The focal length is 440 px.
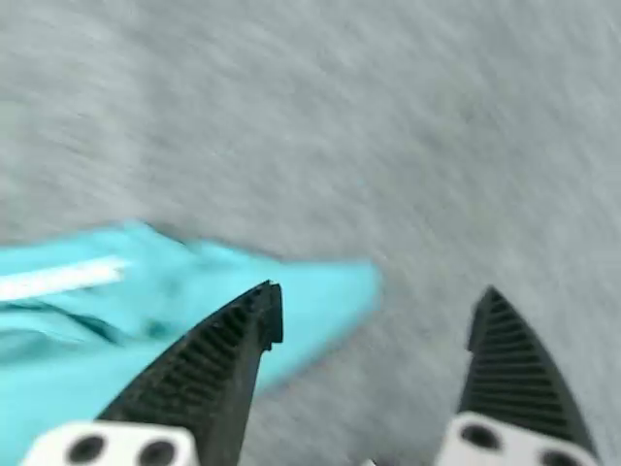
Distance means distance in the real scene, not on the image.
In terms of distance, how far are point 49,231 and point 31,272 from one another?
0.024 m

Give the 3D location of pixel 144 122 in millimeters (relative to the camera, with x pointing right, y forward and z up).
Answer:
(-87, 238, 56)

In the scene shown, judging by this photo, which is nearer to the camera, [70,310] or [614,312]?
[70,310]

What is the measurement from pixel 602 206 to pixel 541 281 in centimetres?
6.3

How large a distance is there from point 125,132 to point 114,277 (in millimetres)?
79

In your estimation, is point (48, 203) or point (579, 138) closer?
point (48, 203)

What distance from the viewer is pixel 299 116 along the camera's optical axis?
0.826 ft

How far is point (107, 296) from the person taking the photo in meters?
0.242

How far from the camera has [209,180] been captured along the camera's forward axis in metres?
0.246

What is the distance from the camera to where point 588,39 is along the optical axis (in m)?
0.277

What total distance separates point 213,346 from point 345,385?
18.7 centimetres

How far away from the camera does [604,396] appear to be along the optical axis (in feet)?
0.988

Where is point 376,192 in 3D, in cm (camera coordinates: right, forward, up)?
(4.3, 26.4, 2.0)

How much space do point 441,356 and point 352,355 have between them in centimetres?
5.7

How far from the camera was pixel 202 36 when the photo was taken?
24.0 centimetres

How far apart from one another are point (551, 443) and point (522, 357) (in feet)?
0.082

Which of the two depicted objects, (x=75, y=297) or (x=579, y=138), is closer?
(x=75, y=297)

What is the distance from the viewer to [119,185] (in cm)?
23.9

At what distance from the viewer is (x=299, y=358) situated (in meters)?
0.263

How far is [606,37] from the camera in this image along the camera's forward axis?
279 millimetres

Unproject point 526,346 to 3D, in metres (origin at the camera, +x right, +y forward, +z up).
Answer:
(0.049, 0.098, -0.027)
